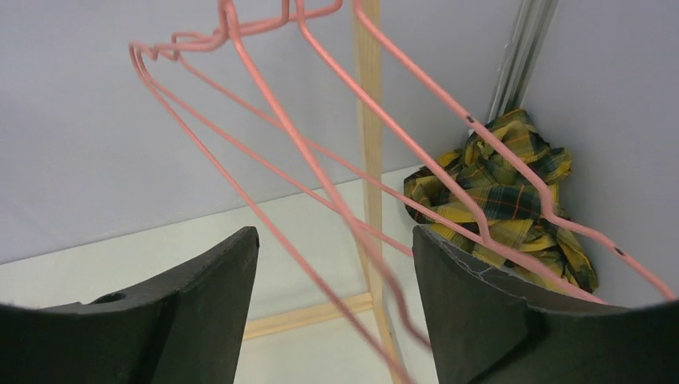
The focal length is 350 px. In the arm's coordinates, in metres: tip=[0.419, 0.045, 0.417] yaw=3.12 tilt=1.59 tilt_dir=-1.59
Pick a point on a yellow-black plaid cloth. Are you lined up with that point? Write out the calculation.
Yellow-black plaid cloth: at (484, 174)
Spot straight below the gripper: below the picture
Gap right in the picture ~ 0.187 m
Gap up in the picture ~ 0.270 m
Picture right, in the arm's axes = (cos(yaw), sin(yaw)) = (cos(3.12), sin(3.12)) = (-1.000, 0.022)
Picture up, in the arm's axes = (-sin(yaw), cos(yaw)) = (-0.022, -1.000)
Move = gap right * picture right + gap up * picture up = 0.187 * (-1.000, 0.022) + 0.270 * (-0.022, -1.000) = (-0.193, -0.266) m
New position = tip + move = (0.419, 0.045) + (-0.193, -0.266) = (0.226, -0.221) m
Length of the move = sqrt((-0.193)**2 + (-0.266)**2) = 0.329 m
Lined up (within 0.02 m)? 0.329 >= 0.02, so no
